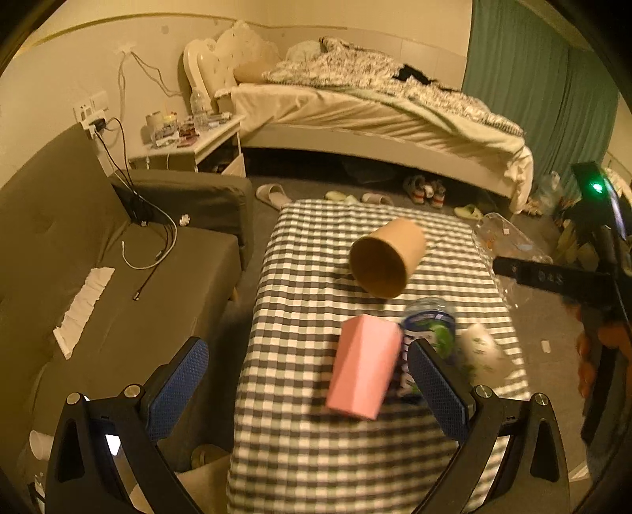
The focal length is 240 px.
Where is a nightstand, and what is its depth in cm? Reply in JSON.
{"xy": [205, 157], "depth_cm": 89.7}
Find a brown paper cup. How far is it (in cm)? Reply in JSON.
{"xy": [385, 257], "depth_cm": 31.9}
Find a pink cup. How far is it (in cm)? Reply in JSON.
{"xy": [369, 343], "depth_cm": 21.7}
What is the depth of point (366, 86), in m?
0.98
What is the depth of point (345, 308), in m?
0.30
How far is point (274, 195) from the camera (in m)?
1.28
